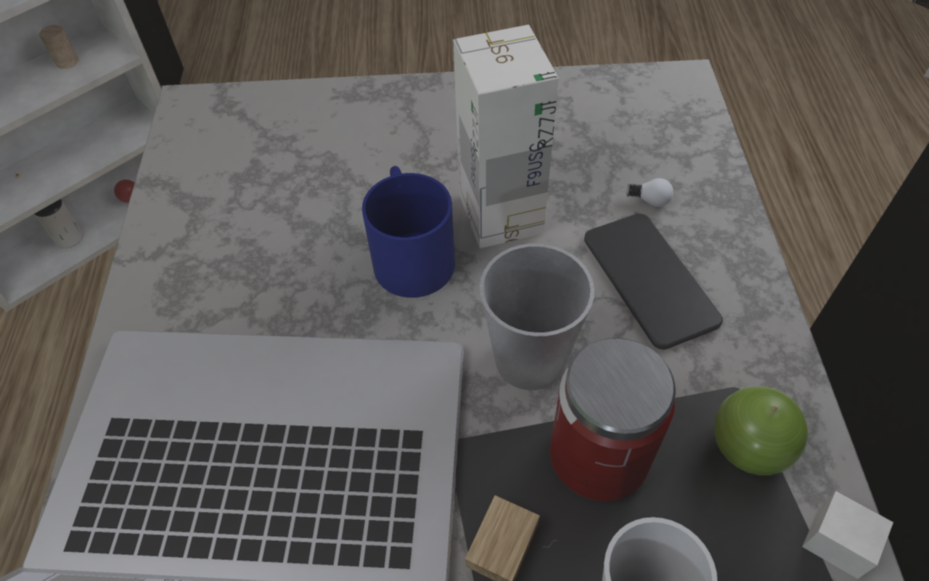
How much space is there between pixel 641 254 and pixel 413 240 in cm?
23.0

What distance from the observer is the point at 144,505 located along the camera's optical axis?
592 millimetres

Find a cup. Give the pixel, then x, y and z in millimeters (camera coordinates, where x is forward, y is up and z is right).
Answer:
(535, 305), at (663, -13, 62)

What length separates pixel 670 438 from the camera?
628 mm

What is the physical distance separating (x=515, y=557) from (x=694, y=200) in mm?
419

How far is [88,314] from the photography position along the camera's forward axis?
1732 mm

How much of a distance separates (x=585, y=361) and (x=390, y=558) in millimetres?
207

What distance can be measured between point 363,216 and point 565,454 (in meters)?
0.267

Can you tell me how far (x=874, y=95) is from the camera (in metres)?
2.112

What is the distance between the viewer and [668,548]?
1.630 feet

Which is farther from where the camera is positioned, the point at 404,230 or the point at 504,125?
the point at 404,230

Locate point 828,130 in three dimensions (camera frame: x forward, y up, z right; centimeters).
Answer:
(203.4, 43.0, 97.8)

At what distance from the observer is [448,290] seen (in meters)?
0.722

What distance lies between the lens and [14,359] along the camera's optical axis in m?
1.666

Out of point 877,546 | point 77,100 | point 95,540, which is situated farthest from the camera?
point 77,100

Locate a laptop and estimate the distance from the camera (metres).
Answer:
(258, 462), 0.611 metres

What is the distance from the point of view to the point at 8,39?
5.097 feet

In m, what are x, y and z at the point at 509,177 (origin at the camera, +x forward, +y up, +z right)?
(0.681, 0.101, 0.041)

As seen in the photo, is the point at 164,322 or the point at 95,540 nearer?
the point at 95,540
